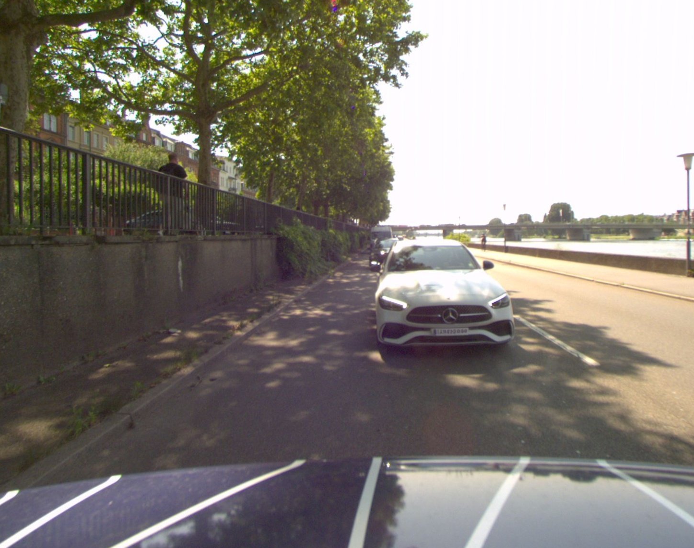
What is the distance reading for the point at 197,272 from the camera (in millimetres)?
8178

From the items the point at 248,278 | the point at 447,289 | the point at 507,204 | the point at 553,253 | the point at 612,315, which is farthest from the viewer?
the point at 507,204

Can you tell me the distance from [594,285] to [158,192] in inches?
509

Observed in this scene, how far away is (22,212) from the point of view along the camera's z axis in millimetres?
4569

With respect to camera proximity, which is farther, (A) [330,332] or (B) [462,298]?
(A) [330,332]

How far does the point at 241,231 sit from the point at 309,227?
32.1ft

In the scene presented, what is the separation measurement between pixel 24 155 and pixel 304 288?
9254 millimetres

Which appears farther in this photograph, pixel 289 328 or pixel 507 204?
pixel 507 204

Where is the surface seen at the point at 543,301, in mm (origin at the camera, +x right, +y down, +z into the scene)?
(4756, 664, 10275)

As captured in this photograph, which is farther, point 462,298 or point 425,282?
point 425,282

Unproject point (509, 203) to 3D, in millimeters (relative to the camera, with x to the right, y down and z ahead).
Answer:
(13118, -5665, 33897)

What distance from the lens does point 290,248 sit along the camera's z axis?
46.3 ft

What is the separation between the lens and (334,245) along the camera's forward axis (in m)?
24.8

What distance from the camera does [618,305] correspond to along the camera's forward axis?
967 centimetres

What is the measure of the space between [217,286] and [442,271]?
4591mm

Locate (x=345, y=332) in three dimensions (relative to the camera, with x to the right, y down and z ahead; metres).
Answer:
(0.01, 1.00, 7.71)

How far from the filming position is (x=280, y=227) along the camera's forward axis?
14996 mm

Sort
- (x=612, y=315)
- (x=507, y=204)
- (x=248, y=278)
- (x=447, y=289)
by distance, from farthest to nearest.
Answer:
1. (x=507, y=204)
2. (x=248, y=278)
3. (x=612, y=315)
4. (x=447, y=289)

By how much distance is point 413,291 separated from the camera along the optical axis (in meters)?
6.09

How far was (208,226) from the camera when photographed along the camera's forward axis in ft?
30.1

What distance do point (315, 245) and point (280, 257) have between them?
3.18 meters

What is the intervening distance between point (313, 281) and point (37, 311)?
31.6ft

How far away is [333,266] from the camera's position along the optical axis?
844 inches
